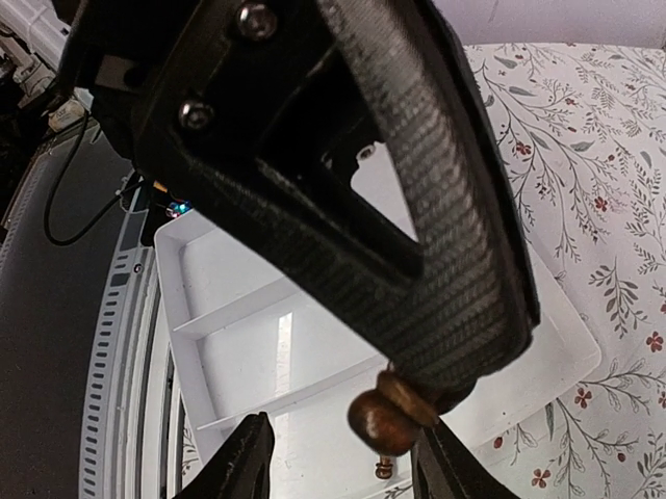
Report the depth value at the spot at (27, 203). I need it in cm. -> 49.3 centimetres
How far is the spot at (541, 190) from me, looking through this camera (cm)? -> 27.1 centimetres
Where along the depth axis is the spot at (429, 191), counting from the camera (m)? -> 0.042 metres
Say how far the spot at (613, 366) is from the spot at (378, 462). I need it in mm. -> 182 millimetres
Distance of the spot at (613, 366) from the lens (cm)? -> 19.2 centimetres
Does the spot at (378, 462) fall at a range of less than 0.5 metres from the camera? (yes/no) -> yes
